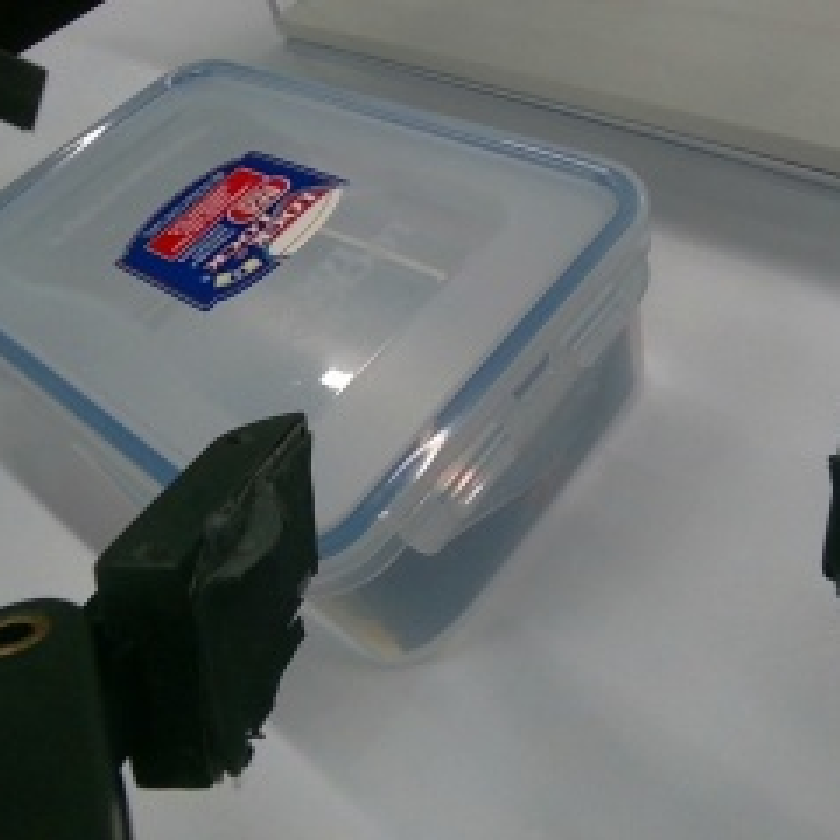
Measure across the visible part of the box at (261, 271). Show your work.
Real size: about 18.8 cm
Edges: (59, 150), (576, 459)
Size in the image = sqrt((576 - 59)^2 + (459 - 150)^2) = 602 px
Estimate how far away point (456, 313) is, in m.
0.16
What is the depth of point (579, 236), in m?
0.17
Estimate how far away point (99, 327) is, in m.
0.19
